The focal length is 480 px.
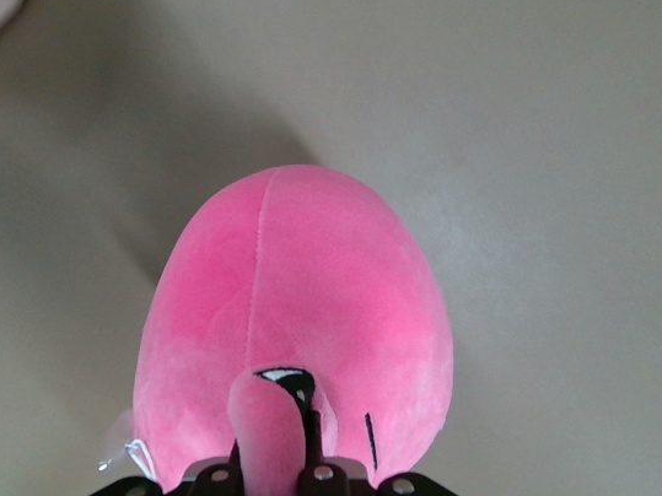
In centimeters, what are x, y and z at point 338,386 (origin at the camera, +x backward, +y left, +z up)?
(-15.8, -0.2, -4.6)

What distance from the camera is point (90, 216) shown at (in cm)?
40.4

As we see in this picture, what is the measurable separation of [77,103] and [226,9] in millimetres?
145

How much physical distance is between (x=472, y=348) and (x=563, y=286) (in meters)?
0.094

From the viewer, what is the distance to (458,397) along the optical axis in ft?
1.426

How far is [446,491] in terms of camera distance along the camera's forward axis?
0.108 meters

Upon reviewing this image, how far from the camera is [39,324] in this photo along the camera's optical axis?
0.423 m

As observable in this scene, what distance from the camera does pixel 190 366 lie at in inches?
6.48

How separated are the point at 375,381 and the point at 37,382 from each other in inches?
15.88

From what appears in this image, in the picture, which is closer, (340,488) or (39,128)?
(340,488)

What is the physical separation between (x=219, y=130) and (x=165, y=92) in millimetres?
53

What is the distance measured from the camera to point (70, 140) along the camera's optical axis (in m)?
0.392

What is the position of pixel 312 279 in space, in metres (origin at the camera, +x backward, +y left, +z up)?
(-0.178, 0.007, -0.012)

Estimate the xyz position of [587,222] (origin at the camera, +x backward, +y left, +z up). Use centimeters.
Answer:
(-40.5, -21.5, 2.1)

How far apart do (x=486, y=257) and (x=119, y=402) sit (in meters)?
0.361

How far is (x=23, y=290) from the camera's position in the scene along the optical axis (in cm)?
41.7

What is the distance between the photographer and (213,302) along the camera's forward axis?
0.174 m

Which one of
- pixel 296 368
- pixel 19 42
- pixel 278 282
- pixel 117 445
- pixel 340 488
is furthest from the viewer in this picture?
pixel 117 445

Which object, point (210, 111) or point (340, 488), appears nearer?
point (340, 488)

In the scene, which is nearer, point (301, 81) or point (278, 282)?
point (278, 282)

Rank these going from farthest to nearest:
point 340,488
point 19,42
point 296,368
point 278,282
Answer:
point 19,42 → point 278,282 → point 296,368 → point 340,488

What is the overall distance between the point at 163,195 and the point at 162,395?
10.45 inches

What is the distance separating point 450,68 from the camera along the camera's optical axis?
0.382 metres
